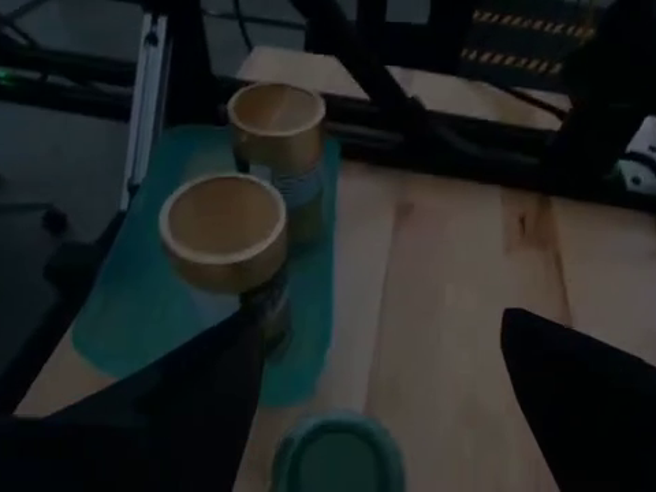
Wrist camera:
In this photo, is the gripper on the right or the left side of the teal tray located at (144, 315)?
right
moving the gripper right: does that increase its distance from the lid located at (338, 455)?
yes
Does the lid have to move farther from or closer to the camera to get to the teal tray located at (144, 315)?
farther
